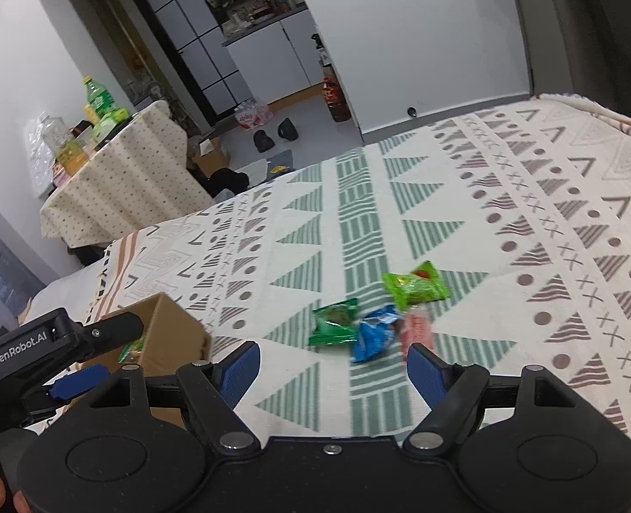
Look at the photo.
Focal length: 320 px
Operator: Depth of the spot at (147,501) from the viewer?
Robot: 3.5 centimeters
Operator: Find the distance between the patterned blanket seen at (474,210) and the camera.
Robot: 35.7 centimeters
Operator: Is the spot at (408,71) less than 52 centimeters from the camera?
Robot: no
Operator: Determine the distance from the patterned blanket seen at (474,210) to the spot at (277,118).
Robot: 234.1 centimeters
